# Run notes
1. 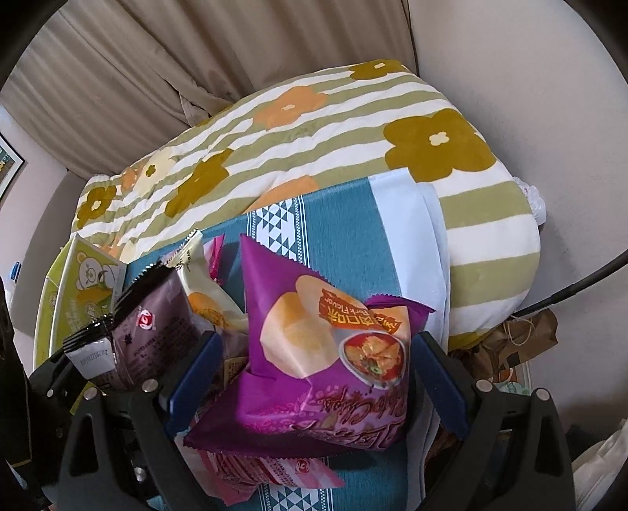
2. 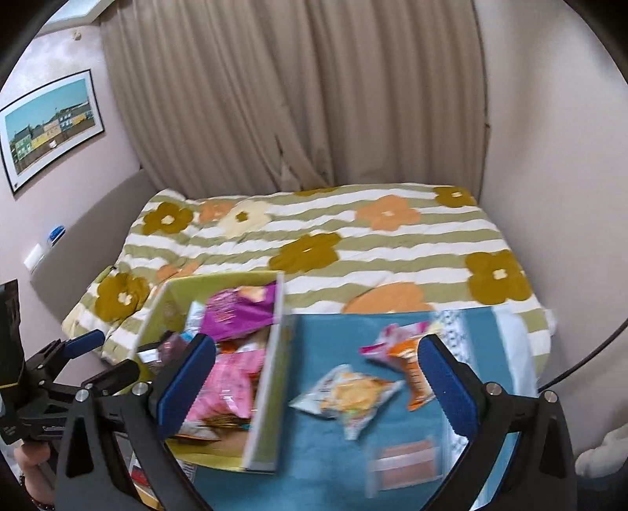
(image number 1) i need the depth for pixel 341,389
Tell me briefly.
Maybe 0.086 m.
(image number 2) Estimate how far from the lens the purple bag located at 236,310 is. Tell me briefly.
0.352 m.
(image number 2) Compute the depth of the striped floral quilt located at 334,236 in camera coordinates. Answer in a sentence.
The striped floral quilt located at 334,236 sits about 1.009 m away.
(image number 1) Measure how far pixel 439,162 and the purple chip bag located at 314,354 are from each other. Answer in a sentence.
The distance is about 0.524 m.
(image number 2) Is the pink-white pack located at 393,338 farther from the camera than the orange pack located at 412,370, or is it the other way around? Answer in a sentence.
The pink-white pack sits farther back.
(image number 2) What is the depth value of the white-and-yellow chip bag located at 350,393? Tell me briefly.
Around 0.299 m.
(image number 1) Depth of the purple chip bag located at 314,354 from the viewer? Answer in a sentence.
That's 0.089 m.
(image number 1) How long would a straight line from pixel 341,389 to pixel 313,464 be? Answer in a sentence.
It comes to 0.088 m.
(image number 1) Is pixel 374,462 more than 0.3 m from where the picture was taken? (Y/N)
N
